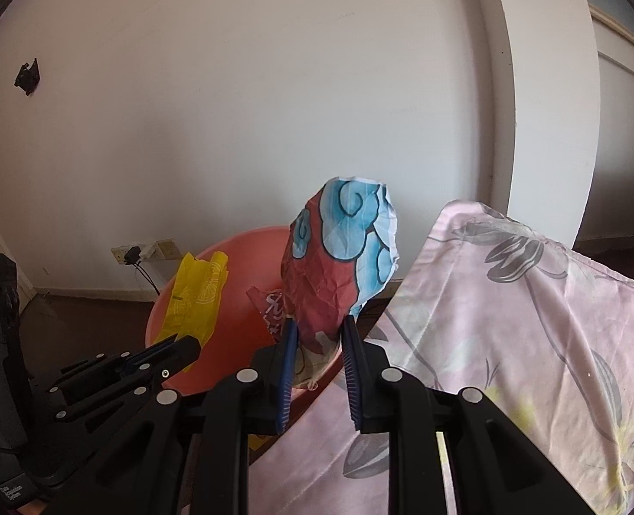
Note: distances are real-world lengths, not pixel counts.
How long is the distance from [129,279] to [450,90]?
55.89 inches

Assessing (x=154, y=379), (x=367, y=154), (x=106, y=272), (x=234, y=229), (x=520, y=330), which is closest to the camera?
(x=154, y=379)

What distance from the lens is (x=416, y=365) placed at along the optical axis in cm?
18.2

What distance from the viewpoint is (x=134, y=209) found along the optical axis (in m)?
0.778

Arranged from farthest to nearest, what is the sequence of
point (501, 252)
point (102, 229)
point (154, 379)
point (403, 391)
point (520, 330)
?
point (102, 229) > point (501, 252) > point (520, 330) > point (154, 379) > point (403, 391)

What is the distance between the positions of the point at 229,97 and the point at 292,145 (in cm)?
19.5

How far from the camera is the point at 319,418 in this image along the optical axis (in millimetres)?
164

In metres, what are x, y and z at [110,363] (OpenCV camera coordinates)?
(-0.137, 0.070, 0.127)

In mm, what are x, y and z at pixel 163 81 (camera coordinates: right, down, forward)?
(-392, -448, 487)

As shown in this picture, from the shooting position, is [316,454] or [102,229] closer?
[316,454]

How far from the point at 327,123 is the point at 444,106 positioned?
26.6 centimetres

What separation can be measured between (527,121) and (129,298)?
1.694 meters

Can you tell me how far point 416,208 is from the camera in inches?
25.36

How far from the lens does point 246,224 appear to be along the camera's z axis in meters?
0.759

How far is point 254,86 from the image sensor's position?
0.499 metres

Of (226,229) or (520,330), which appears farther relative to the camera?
(226,229)

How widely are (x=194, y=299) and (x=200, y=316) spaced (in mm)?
16

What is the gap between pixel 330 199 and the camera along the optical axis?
0.118 meters

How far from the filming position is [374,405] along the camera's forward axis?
0.226ft

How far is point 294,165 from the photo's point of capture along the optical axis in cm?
62.2

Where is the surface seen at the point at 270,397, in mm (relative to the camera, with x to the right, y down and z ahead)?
(-14, 43, 73)

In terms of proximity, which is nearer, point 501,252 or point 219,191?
point 501,252

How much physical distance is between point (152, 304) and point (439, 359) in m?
1.315
